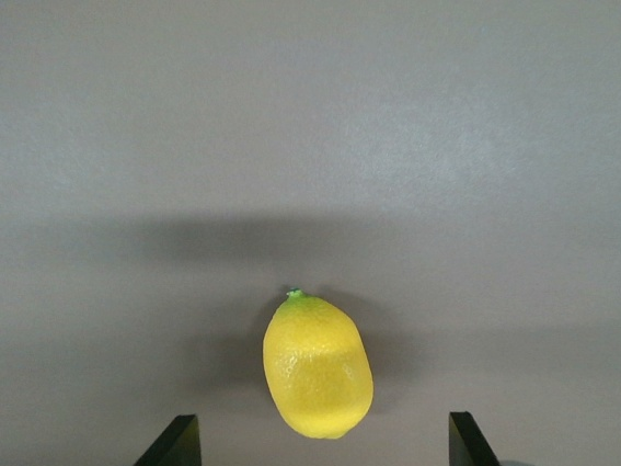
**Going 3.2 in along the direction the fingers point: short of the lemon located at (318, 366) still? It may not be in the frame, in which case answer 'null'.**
No

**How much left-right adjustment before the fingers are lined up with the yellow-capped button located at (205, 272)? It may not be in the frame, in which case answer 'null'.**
null

